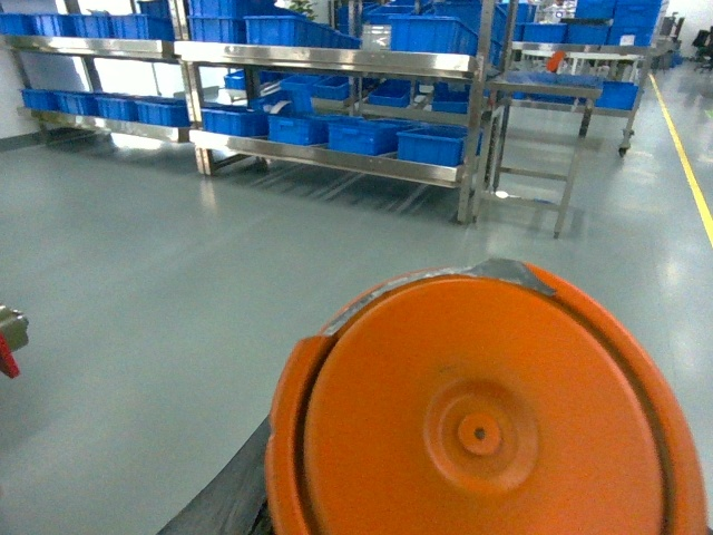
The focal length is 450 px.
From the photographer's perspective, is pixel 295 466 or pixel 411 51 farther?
pixel 411 51

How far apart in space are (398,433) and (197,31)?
124.57 inches

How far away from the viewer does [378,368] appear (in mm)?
91

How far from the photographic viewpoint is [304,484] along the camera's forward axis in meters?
0.082

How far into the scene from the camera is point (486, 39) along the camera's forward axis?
2.130m

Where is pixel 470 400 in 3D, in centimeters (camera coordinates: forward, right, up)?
(8.8, 2.1, -2.4)

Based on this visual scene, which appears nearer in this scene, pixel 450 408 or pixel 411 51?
pixel 450 408

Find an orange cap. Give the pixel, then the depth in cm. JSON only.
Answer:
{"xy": [490, 414], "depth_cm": 8.6}

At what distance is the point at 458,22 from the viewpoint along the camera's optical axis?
2083mm

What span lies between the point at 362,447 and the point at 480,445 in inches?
0.88

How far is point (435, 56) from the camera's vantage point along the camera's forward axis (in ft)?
7.017

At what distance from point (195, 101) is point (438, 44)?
5.649 feet

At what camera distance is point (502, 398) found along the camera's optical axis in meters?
0.087

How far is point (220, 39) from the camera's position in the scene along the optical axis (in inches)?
103.58

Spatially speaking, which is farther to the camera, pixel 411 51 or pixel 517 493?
pixel 411 51

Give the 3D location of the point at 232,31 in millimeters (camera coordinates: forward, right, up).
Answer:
(2570, -760, 1418)

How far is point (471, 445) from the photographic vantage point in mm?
84
